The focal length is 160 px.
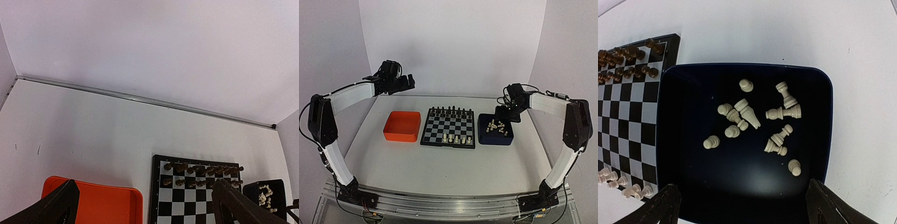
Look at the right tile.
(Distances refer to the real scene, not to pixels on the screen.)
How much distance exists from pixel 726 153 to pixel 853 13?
295 millimetres

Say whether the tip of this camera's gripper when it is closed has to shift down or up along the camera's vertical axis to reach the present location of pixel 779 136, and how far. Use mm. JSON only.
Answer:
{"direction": "up", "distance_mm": 24}

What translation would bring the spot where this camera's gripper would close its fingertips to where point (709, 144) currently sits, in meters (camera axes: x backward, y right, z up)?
(-0.090, -0.040, 0.014)

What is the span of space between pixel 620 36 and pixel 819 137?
1.392 ft

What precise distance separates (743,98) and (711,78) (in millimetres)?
55

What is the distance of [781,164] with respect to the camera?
19.4 cm

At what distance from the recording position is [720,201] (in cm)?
20.1

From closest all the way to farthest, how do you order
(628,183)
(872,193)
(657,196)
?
(657,196) → (872,193) → (628,183)

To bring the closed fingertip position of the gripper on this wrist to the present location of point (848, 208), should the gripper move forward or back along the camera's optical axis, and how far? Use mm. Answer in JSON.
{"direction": "back", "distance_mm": 37}

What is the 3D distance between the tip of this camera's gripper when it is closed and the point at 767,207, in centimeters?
13.1

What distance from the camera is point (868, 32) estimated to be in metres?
0.180

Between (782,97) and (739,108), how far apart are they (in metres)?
0.056

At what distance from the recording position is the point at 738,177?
0.202 m

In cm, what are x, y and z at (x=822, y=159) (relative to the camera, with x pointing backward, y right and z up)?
(-15.0, 8.2, -4.9)

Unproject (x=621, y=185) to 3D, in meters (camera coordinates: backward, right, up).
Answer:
(-0.223, -0.236, -0.141)

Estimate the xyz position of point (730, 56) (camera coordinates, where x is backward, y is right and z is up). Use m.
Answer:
(-0.212, -0.019, 0.077)

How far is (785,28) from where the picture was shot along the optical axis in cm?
20.2

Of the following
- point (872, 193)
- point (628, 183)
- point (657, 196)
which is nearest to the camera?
point (657, 196)

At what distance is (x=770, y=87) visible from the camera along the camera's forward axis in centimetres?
20.0

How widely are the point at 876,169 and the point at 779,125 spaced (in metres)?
0.168

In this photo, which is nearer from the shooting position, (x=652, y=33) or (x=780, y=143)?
(x=780, y=143)

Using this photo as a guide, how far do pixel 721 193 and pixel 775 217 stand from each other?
3.19 inches

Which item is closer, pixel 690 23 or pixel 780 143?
pixel 780 143

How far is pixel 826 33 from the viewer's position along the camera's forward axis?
192 millimetres

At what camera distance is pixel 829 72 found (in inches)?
7.48

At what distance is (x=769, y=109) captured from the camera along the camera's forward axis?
191 mm

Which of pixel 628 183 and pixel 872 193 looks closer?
pixel 872 193
